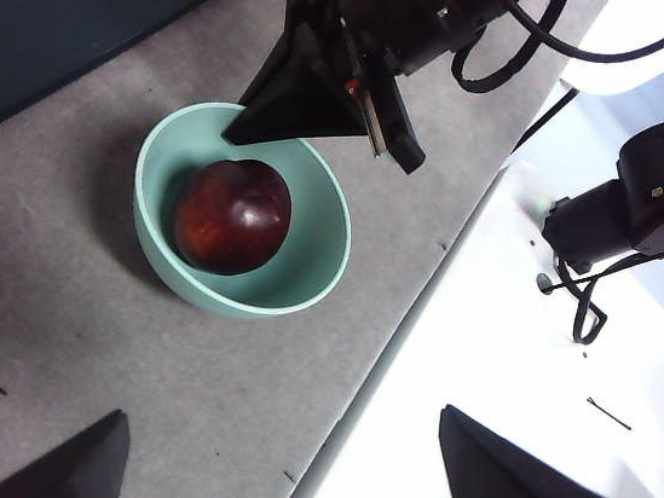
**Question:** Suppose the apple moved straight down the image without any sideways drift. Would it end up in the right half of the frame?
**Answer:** no

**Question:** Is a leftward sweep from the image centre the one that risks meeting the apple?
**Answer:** yes

